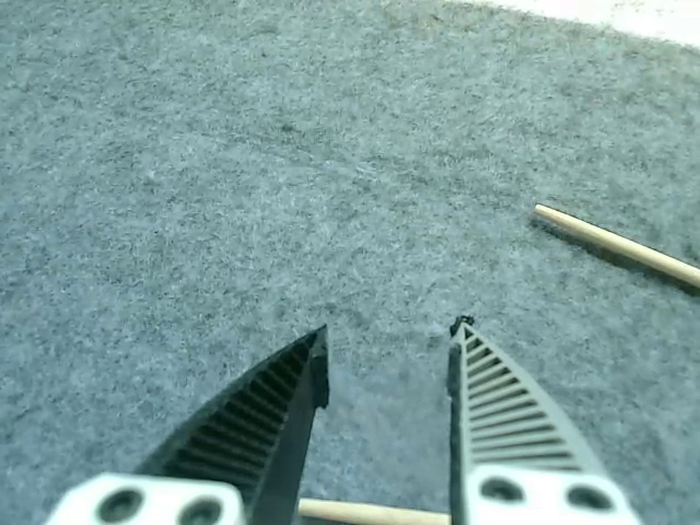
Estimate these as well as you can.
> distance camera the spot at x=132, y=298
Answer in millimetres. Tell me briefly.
It's roughly 189 mm from the lens.
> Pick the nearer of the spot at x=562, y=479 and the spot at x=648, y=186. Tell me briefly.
I'd say the spot at x=562, y=479.
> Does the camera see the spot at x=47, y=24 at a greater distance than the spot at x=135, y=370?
Yep.
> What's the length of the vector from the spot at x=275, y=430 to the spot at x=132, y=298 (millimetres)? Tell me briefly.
Looks like 118 mm.
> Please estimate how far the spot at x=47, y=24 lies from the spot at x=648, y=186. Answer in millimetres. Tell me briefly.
Straight line: 298 mm.
